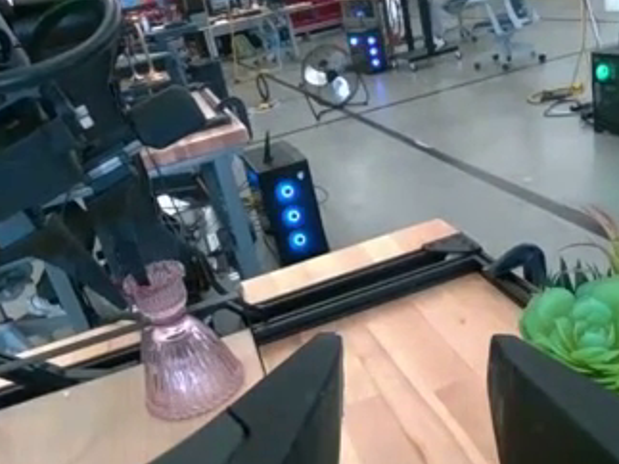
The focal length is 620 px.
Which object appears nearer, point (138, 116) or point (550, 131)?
point (138, 116)

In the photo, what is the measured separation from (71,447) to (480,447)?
12.46 inches

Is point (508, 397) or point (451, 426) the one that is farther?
point (451, 426)

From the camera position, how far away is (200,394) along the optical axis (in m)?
0.41

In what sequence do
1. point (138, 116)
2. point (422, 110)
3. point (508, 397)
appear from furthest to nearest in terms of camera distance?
point (422, 110), point (138, 116), point (508, 397)

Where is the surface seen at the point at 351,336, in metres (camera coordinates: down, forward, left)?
(0.121, 0.716, -0.050)

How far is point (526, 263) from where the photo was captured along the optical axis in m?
0.73

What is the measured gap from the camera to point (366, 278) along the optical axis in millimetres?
801

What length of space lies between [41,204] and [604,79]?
3714 millimetres

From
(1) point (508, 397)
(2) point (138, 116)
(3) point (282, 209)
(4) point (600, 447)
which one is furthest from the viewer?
(3) point (282, 209)

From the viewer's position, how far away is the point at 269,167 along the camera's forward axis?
2.73 m

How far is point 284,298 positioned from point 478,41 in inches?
226.30

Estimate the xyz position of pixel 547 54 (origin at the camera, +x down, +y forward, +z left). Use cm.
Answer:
(-157.1, 539.3, -211.2)

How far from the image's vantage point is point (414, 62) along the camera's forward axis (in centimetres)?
603.2

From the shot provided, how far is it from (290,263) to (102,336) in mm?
2004

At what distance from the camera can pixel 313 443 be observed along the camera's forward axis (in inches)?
2.95

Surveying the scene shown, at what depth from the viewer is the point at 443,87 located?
529.5 centimetres

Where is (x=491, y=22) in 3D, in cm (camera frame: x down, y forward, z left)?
(-185.7, 544.2, -162.1)

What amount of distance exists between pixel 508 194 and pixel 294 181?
112.3 centimetres

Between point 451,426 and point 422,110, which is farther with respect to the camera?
point 422,110

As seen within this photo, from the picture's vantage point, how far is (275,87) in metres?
5.79

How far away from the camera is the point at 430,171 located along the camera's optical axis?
11.834 ft

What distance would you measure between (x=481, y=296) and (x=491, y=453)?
0.26 m
